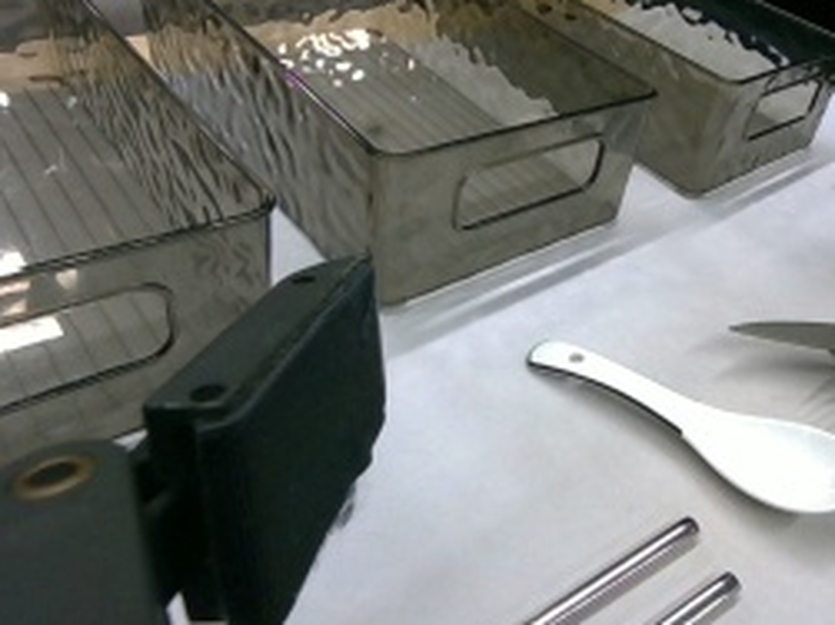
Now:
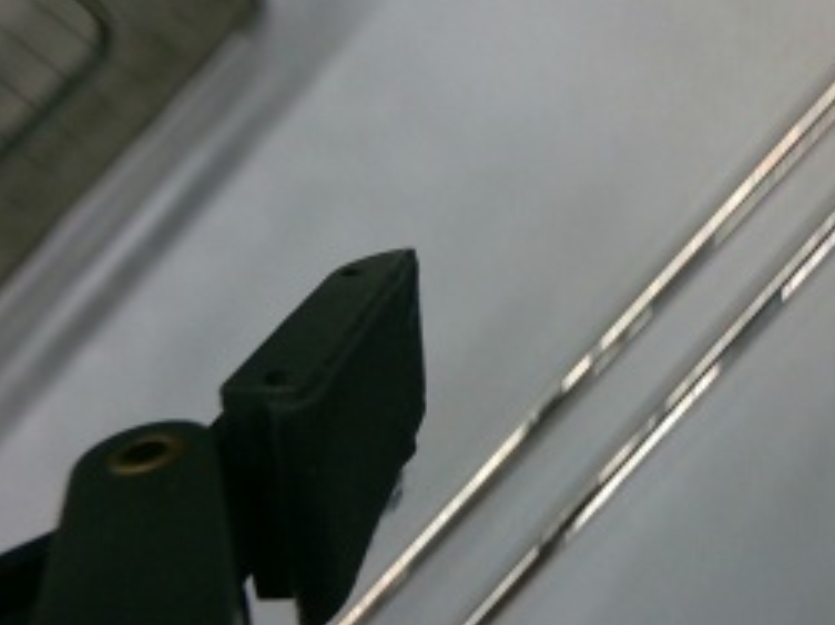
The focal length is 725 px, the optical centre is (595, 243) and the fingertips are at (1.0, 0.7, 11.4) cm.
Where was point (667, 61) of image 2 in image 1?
[539, 491]
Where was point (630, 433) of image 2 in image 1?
out of view
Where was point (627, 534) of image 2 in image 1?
out of view
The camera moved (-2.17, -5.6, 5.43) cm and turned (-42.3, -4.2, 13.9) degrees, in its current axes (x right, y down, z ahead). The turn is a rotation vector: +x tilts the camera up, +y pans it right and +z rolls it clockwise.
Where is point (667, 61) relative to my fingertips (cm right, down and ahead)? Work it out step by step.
In image 1: (539, 491)
Lens distortion: small
Corrected for the turn = (539, 491) rotated by (42.3, 4.2, -13.9) degrees = (587, -66)
Disparity in y = -66 - 61 = -127 px
Pixels from centre = -66 - 243 = -309 px
Depth = (focal length × move down - pixels from centre × move ahead) / disparity = (725 × (-5.6) - (-309) × 5.43) / (-127) = (-4060 - (-1677.87)) / (-127) = -2382.13 / (-127) = 18.8 cm
Right of the camera = (x - centre x) × depth / focal length = (667 - 595) × 18.8 / 725 = 1.9 cm
Down from the camera = (y - centre y) × depth / focal length = (61 - 243) × 18.8 / 725 = -4.7 cm
From the fingertips = (right, down, depth) - fingertips = (1.9, -4.7, 18.8) - (1.0, 0.7, 11.4) = (0.9, -5.4, 7.4) cm
Would closing now pinch that exact spot? no
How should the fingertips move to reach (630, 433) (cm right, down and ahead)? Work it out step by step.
In image 1: out of view, so can't triangulate
Depth ≈ 17.3 cm
Right of the camera = (x - centre x) × depth / focal length = (630 - 595) × 17.3 / 725 = 0.8 cm
Down from the camera = (y - centre y) × depth / focal length = (433 - 243) × 17.3 / 725 = 4.5 cm
From the fingertips = (right, down, depth) - fingertips = (0.8, 4.5, 17.3) - (1.0, 0.7, 11.4) = (-0.2, 3.8, 5.9) cm
Would closing now pinch that exact spot? no
